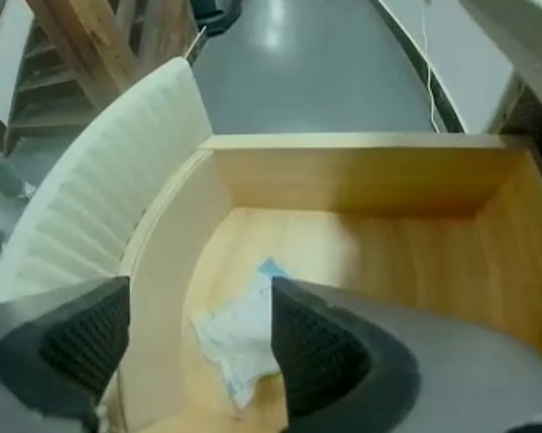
[request] between the surface at [265, 107] and the drawer at [377, 235] which is further from camera
[reply] the surface at [265, 107]
[request] The surface at [286, 90]: how much farther than the surface at [80, 172]?
[reply] 999 millimetres
[request] does the surface at [200, 67] sit closer to the lens than the surface at [60, 214] does
(yes/no)
[reply] no
[request] Camera distance of the surface at [262, 51]?
[reply] 1294 millimetres
